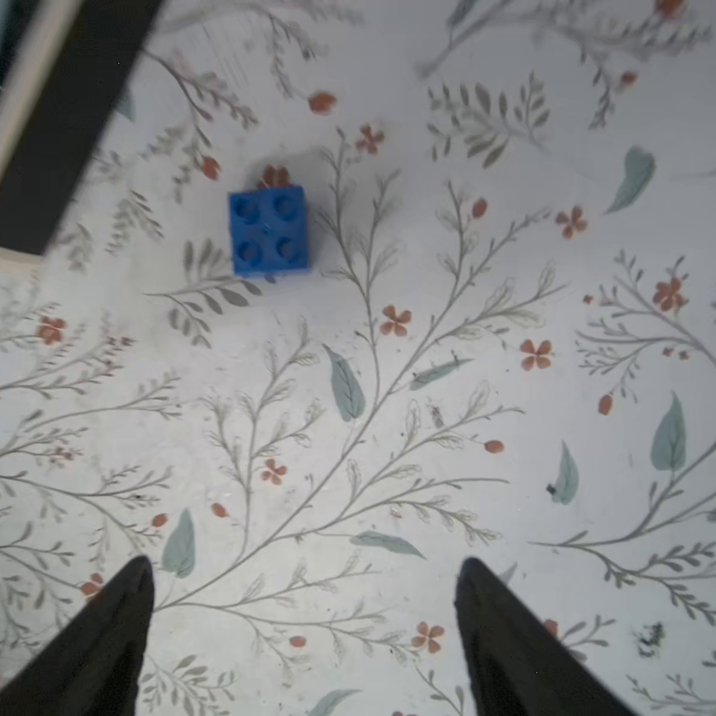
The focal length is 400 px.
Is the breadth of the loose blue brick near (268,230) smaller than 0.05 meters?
Yes
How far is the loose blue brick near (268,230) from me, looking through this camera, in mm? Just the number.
165
